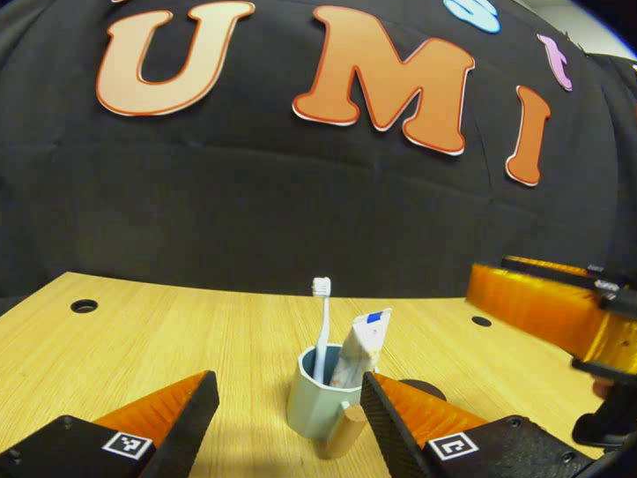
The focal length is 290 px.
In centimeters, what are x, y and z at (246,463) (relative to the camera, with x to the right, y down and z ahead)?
(-6.1, 24.3, 18.0)

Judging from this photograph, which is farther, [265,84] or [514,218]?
[514,218]

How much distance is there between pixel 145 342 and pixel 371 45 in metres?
0.790

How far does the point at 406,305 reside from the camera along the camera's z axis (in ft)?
2.093

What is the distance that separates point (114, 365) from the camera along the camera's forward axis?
0.884 ft

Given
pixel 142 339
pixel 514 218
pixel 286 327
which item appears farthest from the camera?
pixel 514 218

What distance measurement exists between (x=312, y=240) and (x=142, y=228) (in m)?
0.362

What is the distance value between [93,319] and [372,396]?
0.489m

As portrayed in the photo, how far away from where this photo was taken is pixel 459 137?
22.74 inches

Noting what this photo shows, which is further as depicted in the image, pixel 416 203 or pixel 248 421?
pixel 416 203

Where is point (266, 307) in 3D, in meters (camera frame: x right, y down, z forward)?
(-0.105, 0.159, 0.554)

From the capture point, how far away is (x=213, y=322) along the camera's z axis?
0.462 meters

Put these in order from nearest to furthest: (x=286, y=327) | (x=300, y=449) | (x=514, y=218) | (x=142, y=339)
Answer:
(x=300, y=449)
(x=142, y=339)
(x=286, y=327)
(x=514, y=218)

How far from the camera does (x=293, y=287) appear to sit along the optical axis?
2.011ft

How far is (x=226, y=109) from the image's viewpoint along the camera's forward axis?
0.469 meters

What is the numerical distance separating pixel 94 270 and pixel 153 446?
0.642 m

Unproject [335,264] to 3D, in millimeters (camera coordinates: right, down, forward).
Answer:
(37, 62, 616)

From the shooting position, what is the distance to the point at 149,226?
1.651 feet

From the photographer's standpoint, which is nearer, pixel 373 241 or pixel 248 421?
pixel 248 421

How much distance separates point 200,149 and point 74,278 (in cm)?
45.5

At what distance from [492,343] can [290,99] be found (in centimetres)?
71.0

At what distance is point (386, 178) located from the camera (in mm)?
579

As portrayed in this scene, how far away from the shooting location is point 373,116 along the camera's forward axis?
52.7 centimetres
